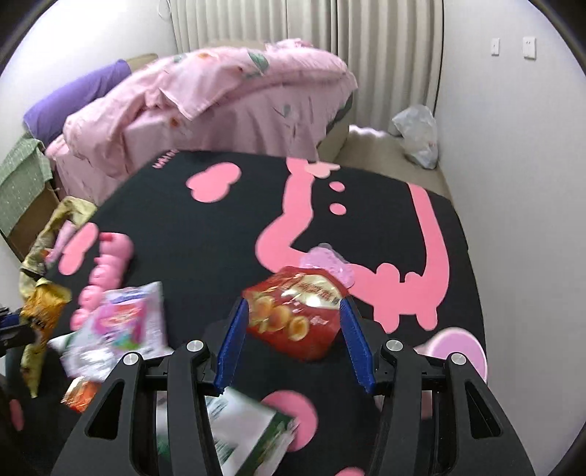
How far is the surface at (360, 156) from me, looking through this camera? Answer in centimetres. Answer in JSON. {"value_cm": 141.2}
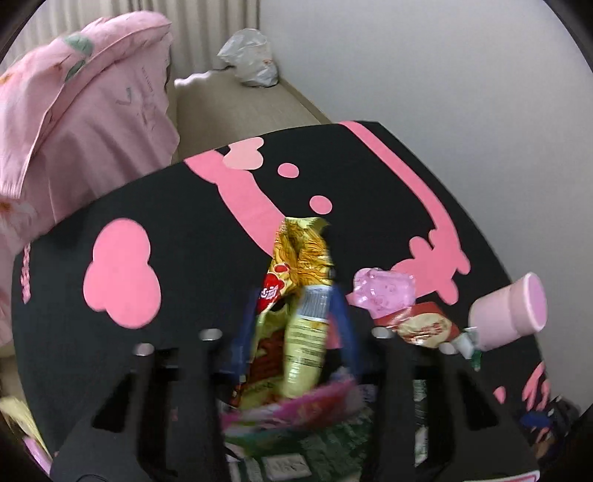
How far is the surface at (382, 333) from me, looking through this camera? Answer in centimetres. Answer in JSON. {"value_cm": 7.5}
